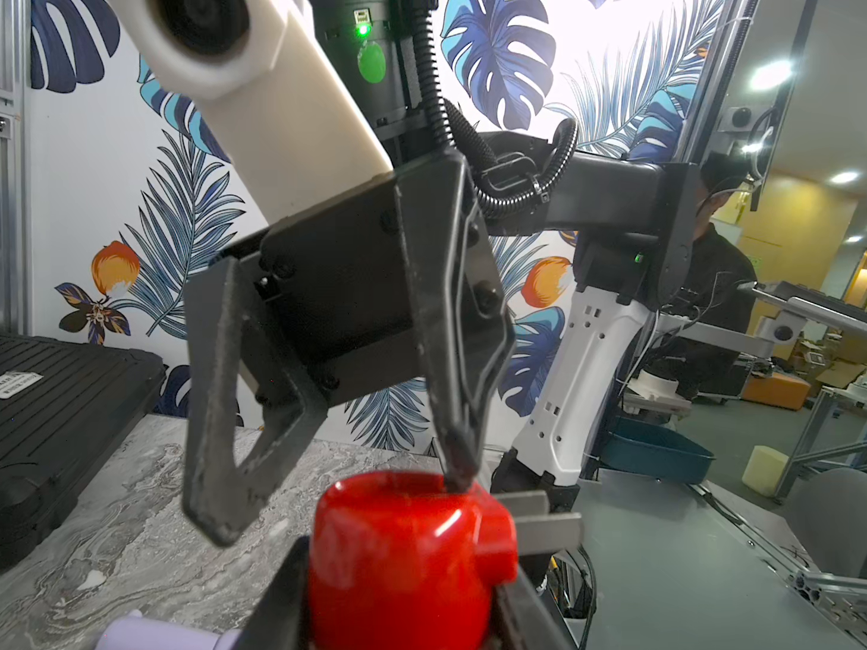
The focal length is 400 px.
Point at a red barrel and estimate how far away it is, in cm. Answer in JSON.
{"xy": [413, 551], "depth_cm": 6.7}
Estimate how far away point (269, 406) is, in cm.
14.9
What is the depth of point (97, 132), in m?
0.58
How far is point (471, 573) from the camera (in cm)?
7.1
